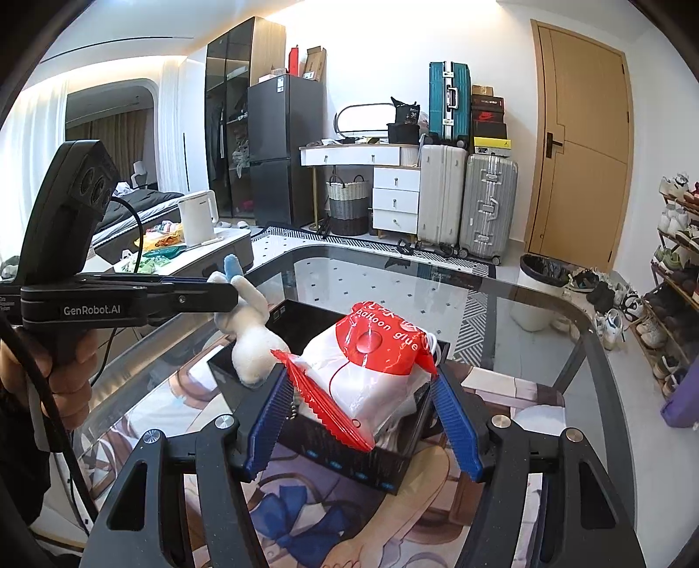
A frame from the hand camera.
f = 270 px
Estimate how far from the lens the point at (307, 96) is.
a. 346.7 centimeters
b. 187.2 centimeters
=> b
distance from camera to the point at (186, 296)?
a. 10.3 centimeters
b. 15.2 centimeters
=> b
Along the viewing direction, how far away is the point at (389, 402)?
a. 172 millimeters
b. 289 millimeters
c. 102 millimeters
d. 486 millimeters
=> c
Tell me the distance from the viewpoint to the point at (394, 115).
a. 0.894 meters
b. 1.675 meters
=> b
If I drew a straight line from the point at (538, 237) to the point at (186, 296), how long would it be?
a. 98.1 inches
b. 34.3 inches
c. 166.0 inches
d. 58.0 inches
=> a
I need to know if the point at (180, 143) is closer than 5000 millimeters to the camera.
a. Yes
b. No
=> a
